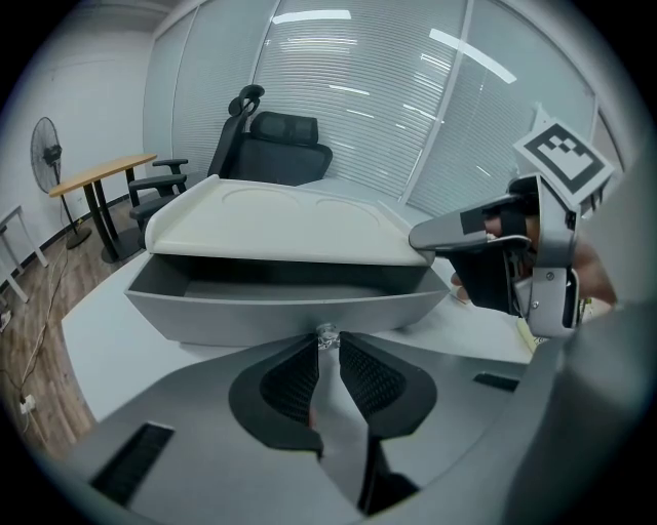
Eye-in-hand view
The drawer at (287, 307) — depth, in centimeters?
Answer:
9.3 centimeters
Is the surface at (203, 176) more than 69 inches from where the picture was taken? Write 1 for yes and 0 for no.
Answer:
0
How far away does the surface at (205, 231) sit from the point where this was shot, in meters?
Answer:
0.091 meters
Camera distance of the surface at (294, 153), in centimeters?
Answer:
67.1 centimeters
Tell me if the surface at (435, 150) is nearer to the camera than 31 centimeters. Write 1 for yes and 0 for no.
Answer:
0
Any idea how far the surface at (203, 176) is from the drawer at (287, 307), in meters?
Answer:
1.583 meters
